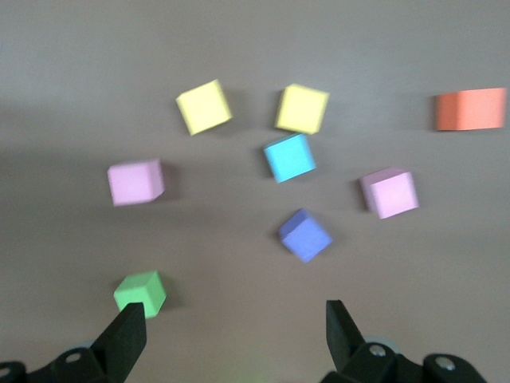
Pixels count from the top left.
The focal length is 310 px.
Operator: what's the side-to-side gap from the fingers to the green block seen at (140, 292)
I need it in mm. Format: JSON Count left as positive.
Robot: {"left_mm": 187}
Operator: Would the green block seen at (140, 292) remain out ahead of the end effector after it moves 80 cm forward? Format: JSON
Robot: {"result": false}
